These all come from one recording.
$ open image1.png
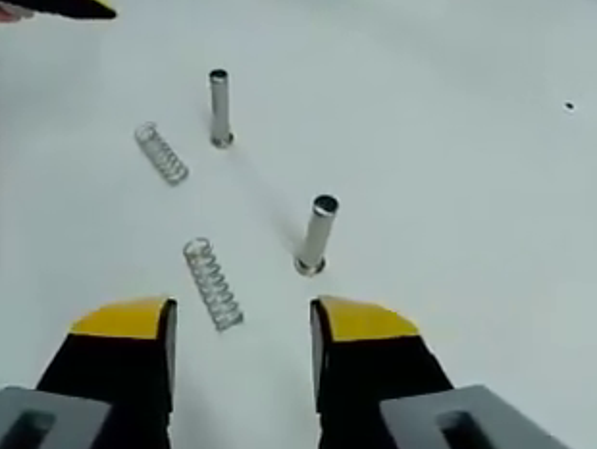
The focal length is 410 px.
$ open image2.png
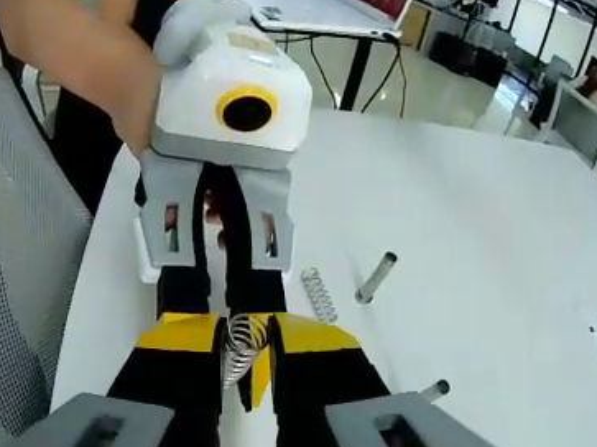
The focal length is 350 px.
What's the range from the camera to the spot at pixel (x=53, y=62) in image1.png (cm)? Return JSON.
{"result_cm": 33.4}
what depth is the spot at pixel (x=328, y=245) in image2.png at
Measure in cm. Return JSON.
{"result_cm": 36.5}
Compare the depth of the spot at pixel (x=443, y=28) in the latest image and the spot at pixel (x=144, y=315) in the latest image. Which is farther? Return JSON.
{"result": "spot at pixel (x=443, y=28) in the latest image"}
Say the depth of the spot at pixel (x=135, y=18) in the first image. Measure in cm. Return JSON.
{"result_cm": 40.2}
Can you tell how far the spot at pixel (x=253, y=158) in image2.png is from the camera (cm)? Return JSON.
{"result_cm": 17.2}
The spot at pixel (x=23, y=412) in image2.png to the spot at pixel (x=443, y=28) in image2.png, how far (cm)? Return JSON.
{"result_cm": 527.4}
